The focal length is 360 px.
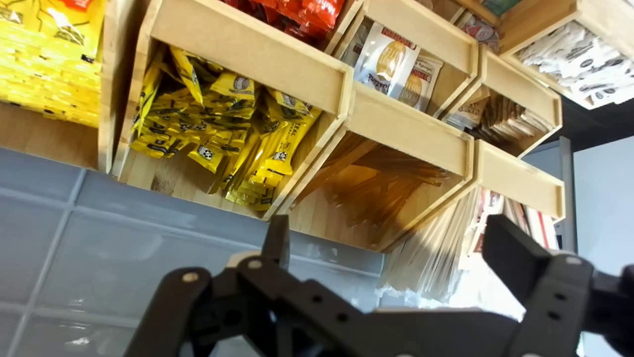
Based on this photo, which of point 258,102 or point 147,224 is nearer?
point 258,102

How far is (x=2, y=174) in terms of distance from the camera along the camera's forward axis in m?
0.355

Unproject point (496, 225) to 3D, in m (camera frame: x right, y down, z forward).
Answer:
(0.072, 0.018, 0.148)

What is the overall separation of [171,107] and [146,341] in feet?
0.757

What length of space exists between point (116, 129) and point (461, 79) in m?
0.374

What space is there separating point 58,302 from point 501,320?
40.6 cm

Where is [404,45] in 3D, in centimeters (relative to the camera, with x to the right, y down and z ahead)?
(10.1, -16.1, 43.2)

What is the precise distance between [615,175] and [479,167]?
2428 mm

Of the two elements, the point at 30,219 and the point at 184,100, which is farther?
the point at 30,219

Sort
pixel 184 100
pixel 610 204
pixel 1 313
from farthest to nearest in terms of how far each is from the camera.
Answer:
pixel 610 204 > pixel 1 313 > pixel 184 100

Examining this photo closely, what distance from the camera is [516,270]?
13.4 centimetres

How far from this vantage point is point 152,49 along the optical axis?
0.850ft

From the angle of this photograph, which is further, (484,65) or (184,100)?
(484,65)

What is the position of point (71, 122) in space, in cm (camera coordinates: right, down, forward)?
(-22.2, -5.2, 32.6)

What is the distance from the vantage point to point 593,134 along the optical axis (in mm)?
2365

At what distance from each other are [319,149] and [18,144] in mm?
255

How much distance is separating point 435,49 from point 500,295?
0.993 ft

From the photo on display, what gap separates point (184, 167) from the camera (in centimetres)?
38.0

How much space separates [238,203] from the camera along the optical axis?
1.315ft

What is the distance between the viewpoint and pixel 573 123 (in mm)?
2341

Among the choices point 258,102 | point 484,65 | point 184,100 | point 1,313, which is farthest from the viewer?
point 484,65

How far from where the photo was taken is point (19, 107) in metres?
0.311

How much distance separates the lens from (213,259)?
1.399ft
